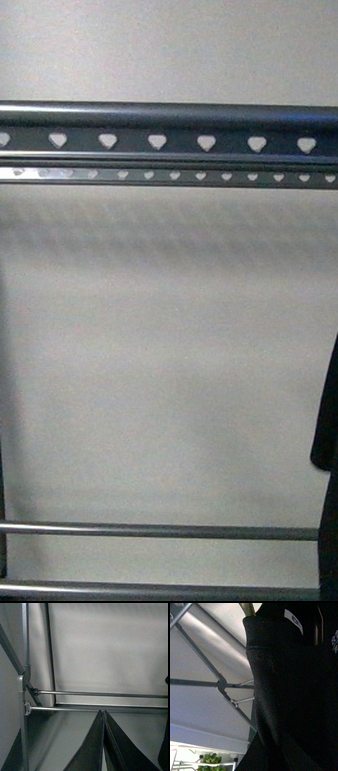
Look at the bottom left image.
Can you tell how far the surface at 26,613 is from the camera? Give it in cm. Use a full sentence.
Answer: The z-distance from the camera to the surface at 26,613 is 84.3 centimeters.
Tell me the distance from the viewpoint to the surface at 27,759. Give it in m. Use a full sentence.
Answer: The estimated depth of the surface at 27,759 from the camera is 0.922 meters.
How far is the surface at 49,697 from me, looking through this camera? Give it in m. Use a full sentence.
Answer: From where the picture was taken, the surface at 49,697 is about 1.173 meters away.
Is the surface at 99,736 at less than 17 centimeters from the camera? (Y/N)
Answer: Y
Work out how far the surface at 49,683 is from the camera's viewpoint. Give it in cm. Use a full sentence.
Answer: The surface at 49,683 is at a depth of 125.5 centimeters.
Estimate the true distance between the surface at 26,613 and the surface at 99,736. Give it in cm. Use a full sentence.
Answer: A straight line from the surface at 26,613 to the surface at 99,736 would be 96.7 centimeters long.
